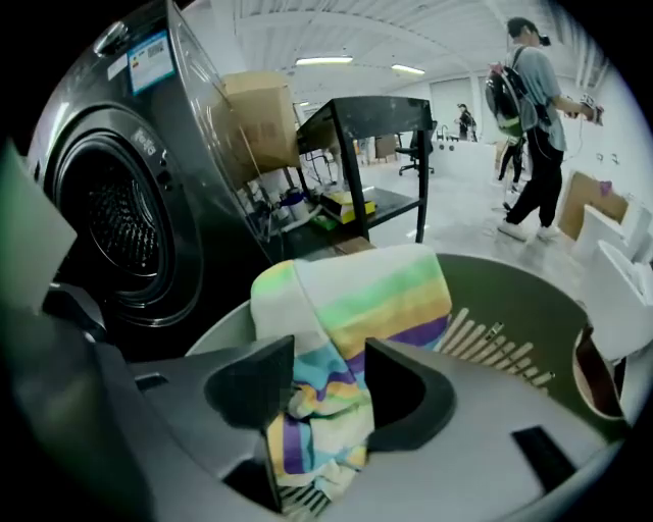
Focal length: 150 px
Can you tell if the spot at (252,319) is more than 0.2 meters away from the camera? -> no
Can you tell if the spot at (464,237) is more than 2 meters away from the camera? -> no
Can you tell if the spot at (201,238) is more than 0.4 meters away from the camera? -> no
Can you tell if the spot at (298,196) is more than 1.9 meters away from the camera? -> no
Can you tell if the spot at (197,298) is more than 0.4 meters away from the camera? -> no
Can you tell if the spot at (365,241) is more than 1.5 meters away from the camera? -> no
